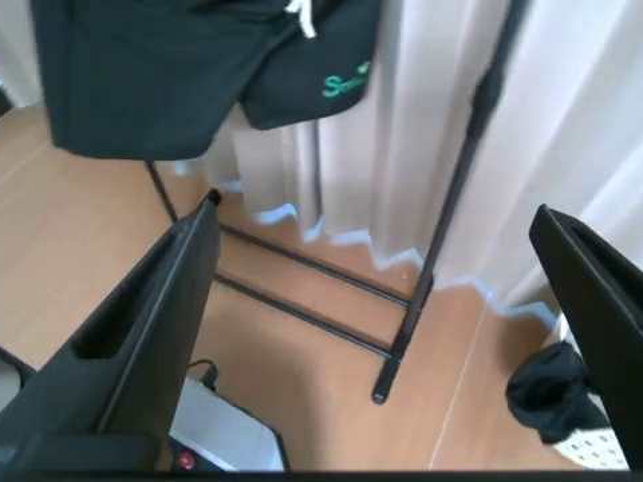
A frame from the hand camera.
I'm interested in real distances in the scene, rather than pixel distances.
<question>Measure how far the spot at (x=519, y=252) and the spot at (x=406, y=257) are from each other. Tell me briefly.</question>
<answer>About 0.37 m apart.</answer>
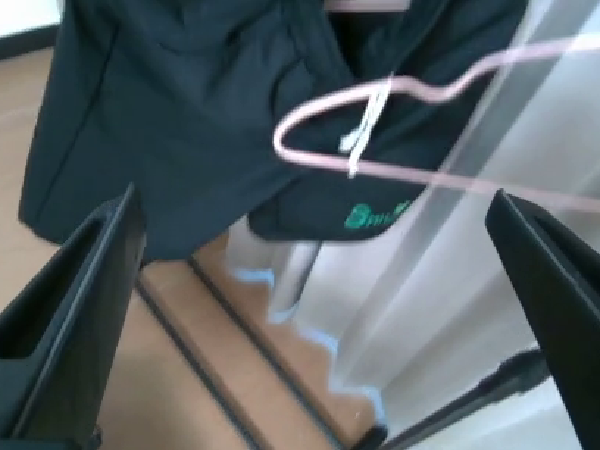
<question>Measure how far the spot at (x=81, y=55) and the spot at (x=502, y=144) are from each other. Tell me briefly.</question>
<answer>About 0.48 m apart.</answer>
